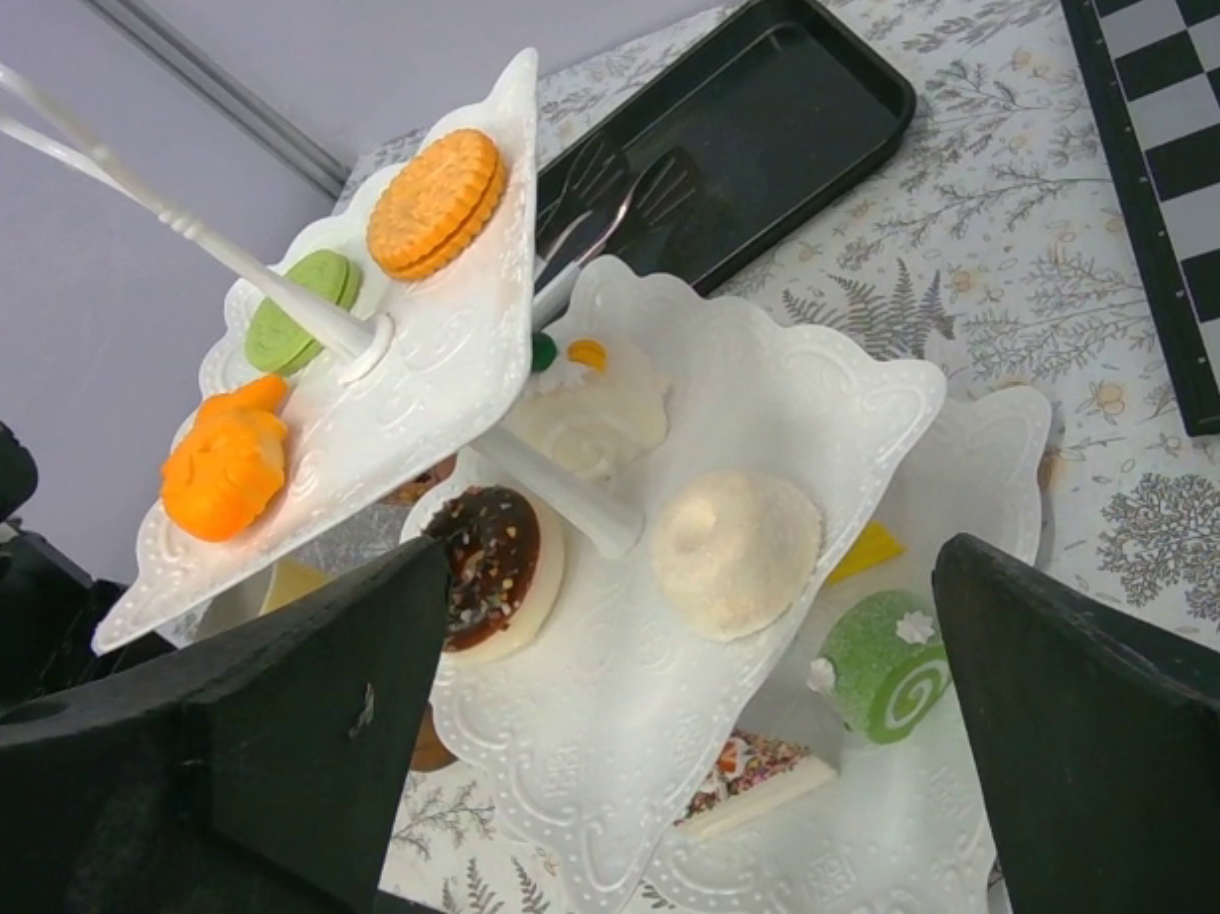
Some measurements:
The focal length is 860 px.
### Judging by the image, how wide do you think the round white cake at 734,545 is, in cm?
roughly 5.4 centimeters

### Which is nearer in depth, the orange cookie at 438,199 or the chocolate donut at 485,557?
Pretty sure it's the orange cookie.

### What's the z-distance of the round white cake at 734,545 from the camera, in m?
Looks like 0.255 meters.

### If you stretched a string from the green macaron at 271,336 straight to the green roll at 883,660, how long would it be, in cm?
I get 24.7 centimeters.

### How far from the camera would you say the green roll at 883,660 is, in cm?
33.5 centimeters from the camera.

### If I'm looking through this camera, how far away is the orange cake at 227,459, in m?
About 0.223 meters.

